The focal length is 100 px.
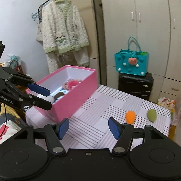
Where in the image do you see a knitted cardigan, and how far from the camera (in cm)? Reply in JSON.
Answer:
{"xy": [63, 31], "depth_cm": 92.3}

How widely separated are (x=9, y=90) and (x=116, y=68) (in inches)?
36.78

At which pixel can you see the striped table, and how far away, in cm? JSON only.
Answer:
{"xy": [98, 125], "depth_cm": 34.9}

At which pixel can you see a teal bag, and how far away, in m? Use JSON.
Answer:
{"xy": [131, 62], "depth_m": 0.816}

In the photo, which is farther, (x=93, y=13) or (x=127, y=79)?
(x=93, y=13)

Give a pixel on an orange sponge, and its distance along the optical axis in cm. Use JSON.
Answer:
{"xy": [130, 116], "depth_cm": 33.2}

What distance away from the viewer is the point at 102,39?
42.87 inches

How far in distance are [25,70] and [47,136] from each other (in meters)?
1.559

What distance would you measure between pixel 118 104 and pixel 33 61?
1439mm

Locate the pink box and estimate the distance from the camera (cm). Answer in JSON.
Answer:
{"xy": [74, 100], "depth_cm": 39.1}

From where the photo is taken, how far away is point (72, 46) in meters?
1.069

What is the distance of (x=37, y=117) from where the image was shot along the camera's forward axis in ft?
1.280

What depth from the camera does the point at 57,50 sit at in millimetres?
988

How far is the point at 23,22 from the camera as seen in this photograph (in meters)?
0.975

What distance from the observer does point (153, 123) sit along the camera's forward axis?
322 millimetres

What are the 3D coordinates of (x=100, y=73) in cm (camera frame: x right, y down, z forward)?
(13.3, -23.2, 137.2)

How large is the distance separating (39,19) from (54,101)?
1.398 metres

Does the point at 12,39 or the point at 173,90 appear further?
the point at 12,39

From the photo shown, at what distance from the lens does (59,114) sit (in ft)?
1.101

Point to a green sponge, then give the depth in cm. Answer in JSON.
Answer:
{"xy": [151, 113], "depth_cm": 32.9}

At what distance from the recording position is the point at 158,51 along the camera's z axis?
0.801m

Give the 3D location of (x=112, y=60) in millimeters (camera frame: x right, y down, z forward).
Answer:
(244, -334, 1115)

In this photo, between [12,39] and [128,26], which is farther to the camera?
[12,39]
